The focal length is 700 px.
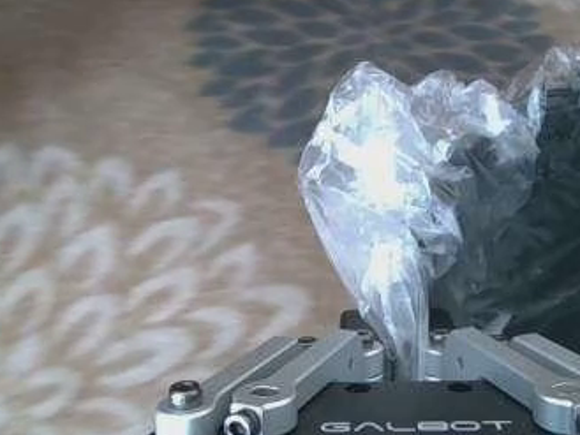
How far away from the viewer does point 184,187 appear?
0.58 meters

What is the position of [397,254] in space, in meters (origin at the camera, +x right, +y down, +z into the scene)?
(0.028, 0.009, 0.178)

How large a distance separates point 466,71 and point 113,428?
0.45 meters

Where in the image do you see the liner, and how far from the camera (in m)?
(397, 171), 0.186 m

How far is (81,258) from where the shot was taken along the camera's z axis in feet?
1.79

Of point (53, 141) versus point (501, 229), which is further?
point (53, 141)

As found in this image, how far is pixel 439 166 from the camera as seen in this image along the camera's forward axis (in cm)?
18.6

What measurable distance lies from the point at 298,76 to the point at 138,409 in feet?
1.09

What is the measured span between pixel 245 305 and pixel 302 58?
26.6 cm

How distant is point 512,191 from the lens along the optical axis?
0.20 meters

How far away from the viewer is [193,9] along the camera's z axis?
2.313ft

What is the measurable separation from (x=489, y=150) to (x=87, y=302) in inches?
15.69

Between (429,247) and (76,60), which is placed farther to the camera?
(76,60)

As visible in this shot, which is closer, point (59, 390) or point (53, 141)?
point (59, 390)

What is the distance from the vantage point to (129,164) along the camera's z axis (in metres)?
0.60

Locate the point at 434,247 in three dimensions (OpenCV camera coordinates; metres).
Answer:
(0.038, 0.008, 0.181)

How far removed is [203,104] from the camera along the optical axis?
2.083 feet

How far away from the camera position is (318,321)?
0.53 m
